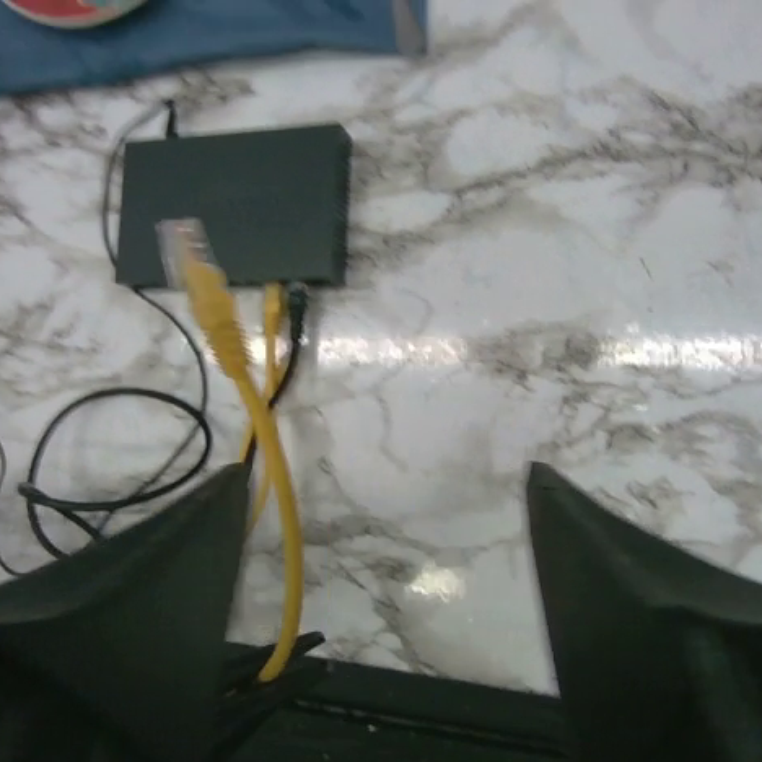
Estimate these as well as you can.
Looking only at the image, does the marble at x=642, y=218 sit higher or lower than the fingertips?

higher

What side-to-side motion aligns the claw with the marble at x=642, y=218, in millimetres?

right: 143 mm

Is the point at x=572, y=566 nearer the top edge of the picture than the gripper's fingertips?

no

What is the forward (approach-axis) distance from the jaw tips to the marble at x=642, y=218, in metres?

0.238 m

